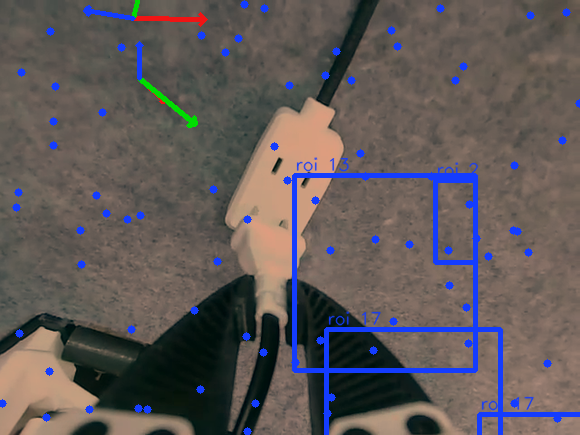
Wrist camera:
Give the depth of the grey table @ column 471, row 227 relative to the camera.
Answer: About 18.0 centimeters.
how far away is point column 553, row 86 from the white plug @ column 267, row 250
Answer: About 12.2 centimeters.
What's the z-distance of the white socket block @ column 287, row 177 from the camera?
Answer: About 14.8 centimeters.
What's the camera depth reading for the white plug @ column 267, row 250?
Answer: About 13.5 centimeters.
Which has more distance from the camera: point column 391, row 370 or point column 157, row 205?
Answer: Point column 157, row 205.
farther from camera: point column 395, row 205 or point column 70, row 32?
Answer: Point column 395, row 205.
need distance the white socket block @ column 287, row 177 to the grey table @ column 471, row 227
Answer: About 8.8 centimeters.
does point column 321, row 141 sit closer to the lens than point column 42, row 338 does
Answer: Yes.
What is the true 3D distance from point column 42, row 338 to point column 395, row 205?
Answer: About 17.2 centimeters.
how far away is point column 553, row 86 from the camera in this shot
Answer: About 15.2 centimeters.
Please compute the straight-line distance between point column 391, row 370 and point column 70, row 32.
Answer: About 14.6 centimeters.
